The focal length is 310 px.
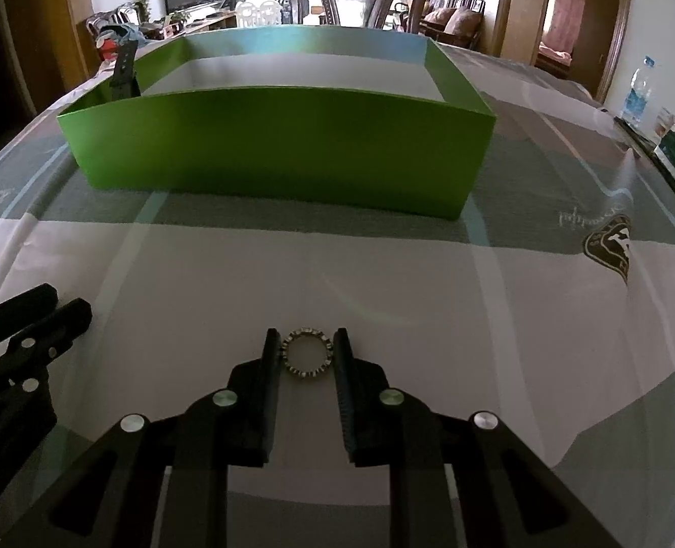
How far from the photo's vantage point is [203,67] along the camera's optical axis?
27.1 cm

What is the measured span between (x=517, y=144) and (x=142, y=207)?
341 mm

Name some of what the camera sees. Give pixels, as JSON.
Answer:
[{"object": "beaded ring", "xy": [306, 354]}]

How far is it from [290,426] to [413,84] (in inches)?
11.27

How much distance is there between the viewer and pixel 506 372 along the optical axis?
127mm

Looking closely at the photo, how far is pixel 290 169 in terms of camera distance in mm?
163

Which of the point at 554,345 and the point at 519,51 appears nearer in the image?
the point at 554,345

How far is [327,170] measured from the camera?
0.16 metres

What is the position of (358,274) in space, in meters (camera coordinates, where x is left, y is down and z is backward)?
(-0.011, 0.000, -0.155)

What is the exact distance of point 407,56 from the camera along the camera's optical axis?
0.852 ft

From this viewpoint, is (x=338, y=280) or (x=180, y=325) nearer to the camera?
(x=180, y=325)

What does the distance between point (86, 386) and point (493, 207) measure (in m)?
0.26

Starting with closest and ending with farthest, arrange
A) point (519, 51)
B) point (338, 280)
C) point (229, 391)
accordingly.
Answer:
point (229, 391), point (338, 280), point (519, 51)

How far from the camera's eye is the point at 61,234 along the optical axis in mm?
158

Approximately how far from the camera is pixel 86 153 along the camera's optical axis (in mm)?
153

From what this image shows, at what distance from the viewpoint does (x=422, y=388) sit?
12.3 centimetres

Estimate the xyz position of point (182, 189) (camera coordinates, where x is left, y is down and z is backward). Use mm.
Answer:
(101, -55, -181)

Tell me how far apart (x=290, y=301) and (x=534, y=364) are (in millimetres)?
127
